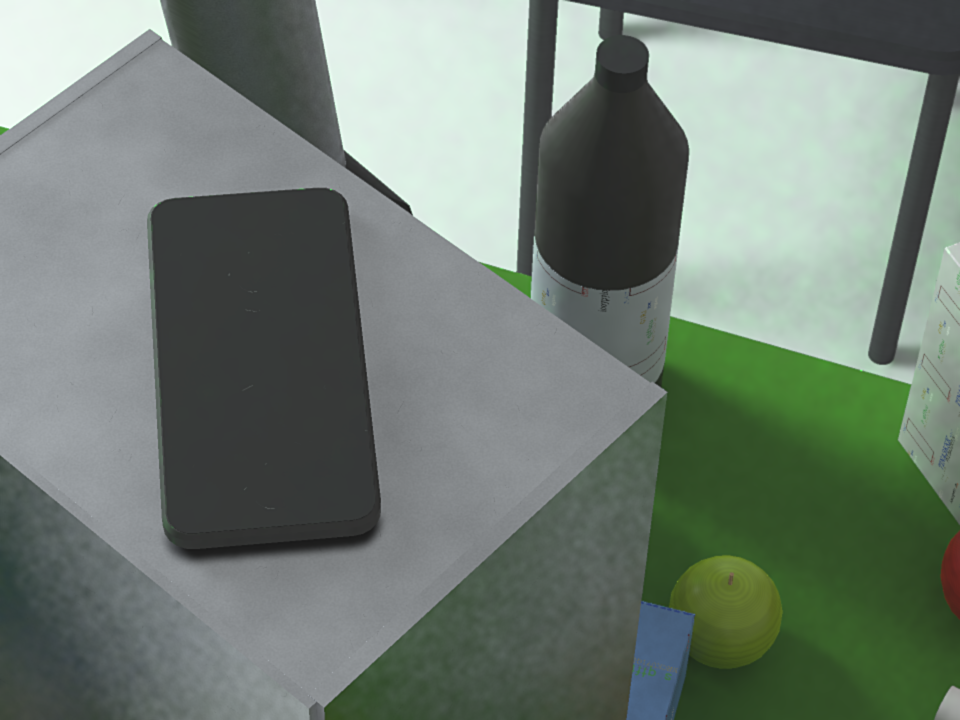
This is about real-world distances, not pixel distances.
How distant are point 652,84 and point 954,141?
0.344 m

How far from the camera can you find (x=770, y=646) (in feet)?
5.232

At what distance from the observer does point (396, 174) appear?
2925 millimetres

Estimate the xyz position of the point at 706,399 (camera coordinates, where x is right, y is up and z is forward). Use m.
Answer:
(0.148, -0.026, 1.738)

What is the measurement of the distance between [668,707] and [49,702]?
1.738ft

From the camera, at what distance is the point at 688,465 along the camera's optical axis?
1.705 m

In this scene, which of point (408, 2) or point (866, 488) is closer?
point (866, 488)

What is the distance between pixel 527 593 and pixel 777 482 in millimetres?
760

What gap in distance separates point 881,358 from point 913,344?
48mm

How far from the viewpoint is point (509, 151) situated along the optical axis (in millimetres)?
2949

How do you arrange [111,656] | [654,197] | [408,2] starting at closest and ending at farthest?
[111,656] < [654,197] < [408,2]

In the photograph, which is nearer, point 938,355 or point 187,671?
point 187,671

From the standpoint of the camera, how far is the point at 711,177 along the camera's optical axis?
9.617 ft

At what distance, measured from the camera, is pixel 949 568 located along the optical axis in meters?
1.602

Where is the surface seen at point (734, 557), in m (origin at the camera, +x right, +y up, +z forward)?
(0.153, -0.119, 1.599)

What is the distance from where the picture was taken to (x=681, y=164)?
1545 mm

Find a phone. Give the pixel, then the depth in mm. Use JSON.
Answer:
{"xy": [260, 370], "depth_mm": 946}

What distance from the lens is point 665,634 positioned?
1.543m
